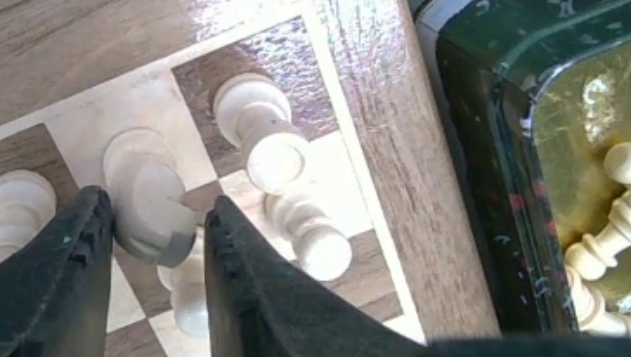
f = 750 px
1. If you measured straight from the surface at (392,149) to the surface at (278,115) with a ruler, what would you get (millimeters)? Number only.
37
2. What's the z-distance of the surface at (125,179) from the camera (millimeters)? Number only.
150
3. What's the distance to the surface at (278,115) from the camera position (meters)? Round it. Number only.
0.16
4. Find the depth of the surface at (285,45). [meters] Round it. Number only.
0.17
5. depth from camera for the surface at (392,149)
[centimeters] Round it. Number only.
18
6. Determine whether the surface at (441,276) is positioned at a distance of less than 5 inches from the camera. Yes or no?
No.
